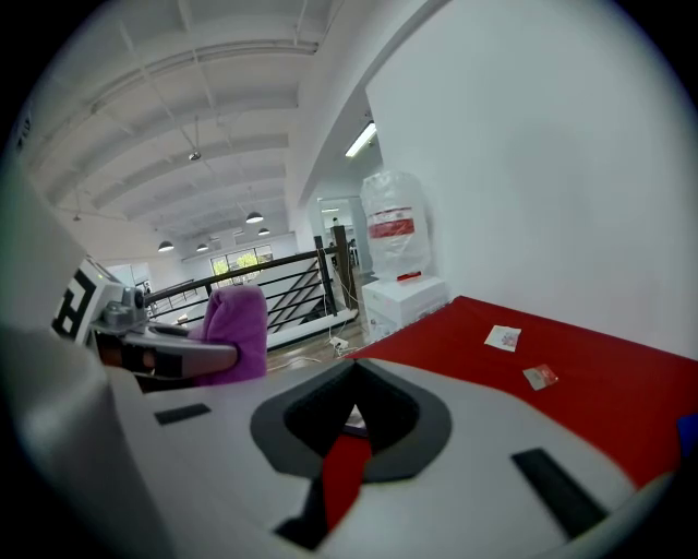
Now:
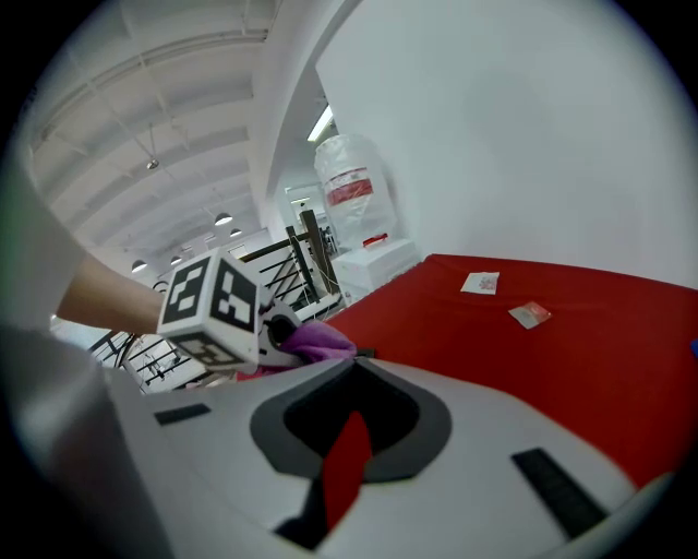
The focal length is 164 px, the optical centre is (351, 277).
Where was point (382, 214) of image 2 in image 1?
[419, 253]
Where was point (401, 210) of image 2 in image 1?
[436, 248]
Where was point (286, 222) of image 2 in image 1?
[314, 230]
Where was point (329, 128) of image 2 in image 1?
[368, 146]
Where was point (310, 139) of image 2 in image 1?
[348, 154]
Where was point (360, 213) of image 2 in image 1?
[399, 250]
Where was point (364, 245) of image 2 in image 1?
[398, 279]
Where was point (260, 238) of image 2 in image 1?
[286, 240]
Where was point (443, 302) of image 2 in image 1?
[467, 353]
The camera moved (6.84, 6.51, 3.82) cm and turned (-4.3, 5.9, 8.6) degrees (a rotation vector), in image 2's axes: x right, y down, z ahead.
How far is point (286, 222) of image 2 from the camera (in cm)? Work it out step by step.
Match in image 1: (314, 230)
Lens distortion: small
Without the rotation = (314, 230) rotated by (4.3, -5.9, -8.6) degrees = (287, 222)
Shift in x = 287 - 286 = 1 px, too small to triangulate
Estimated depth ~ 360.1 cm
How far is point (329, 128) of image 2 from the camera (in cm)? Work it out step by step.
Match in image 1: (368, 146)
Lens distortion: too large to triangulate
Estimated depth ~ 277.7 cm
